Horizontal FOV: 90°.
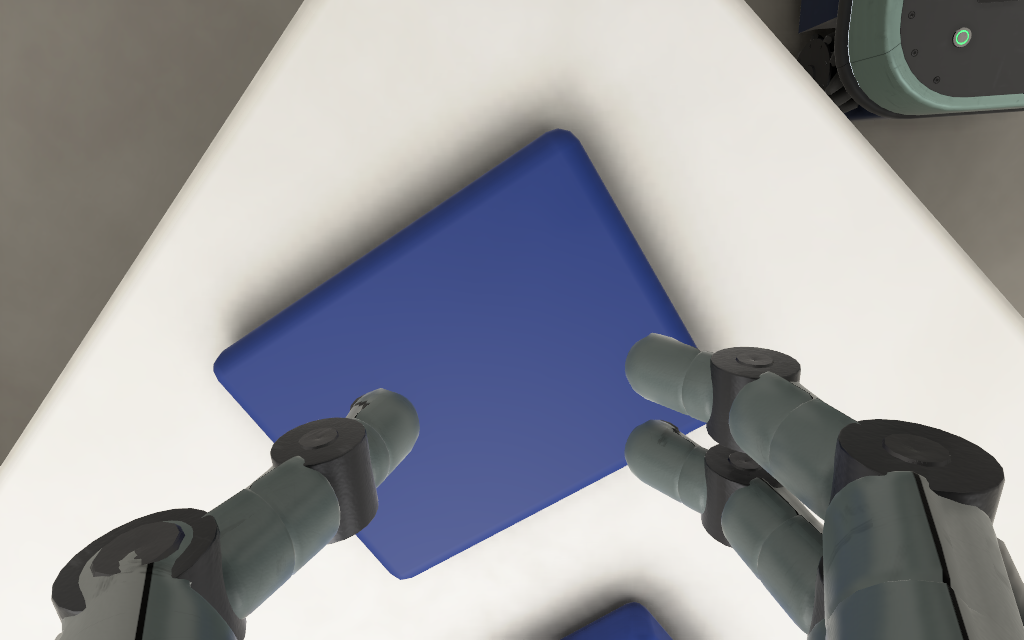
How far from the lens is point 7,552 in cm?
27.1

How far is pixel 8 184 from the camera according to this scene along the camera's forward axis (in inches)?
37.05

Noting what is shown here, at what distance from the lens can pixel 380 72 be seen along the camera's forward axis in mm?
197

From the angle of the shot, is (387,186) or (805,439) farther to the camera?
(387,186)

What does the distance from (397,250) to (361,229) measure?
0.031m

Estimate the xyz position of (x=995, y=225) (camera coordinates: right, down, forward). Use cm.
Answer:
(89.5, -17.5, 94.2)

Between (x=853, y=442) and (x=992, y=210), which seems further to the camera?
(x=992, y=210)

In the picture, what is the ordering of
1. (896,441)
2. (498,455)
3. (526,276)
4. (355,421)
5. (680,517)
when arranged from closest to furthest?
(896,441), (355,421), (526,276), (498,455), (680,517)

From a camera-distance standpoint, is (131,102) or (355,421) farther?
(131,102)

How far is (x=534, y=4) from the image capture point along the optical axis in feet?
0.620

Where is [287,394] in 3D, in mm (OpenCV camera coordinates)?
(-94, 31, 214)

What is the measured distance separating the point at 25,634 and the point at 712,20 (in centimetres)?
46.6

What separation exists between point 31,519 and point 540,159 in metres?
0.316

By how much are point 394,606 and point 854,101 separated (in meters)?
0.925

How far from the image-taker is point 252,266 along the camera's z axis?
0.221 m

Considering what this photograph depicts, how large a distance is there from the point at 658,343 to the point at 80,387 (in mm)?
269

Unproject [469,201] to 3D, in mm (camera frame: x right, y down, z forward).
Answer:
(-16, -44, 189)

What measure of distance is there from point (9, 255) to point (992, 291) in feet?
4.620

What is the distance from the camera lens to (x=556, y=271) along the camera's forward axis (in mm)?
196

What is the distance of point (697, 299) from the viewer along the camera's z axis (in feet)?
0.733

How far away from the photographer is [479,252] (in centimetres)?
19.4

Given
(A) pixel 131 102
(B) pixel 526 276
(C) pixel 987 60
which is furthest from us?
(A) pixel 131 102

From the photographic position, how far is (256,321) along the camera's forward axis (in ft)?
0.751
